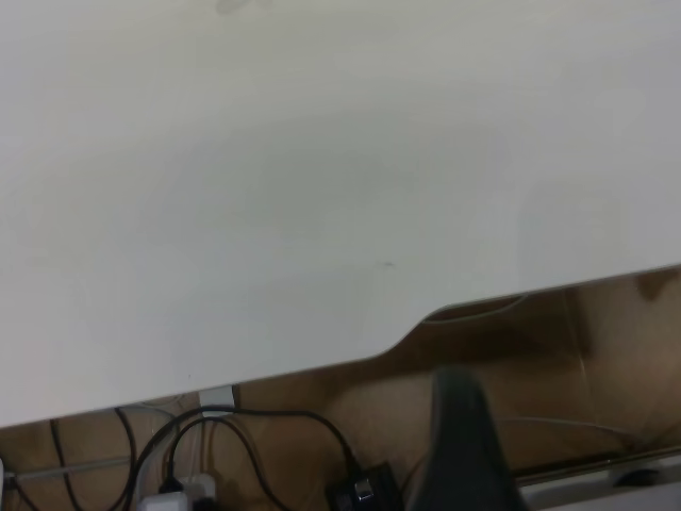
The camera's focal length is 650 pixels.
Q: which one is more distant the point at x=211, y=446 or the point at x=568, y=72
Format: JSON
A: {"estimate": "point at x=211, y=446"}
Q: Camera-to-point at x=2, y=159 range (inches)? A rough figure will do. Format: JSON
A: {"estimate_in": 19}
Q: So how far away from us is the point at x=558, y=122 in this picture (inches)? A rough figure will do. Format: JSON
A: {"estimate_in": 18}
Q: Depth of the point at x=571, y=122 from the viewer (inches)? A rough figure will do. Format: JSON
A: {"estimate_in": 18}
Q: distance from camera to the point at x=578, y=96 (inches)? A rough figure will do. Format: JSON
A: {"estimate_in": 19}
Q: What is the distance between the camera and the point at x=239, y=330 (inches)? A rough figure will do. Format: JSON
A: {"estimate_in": 17}
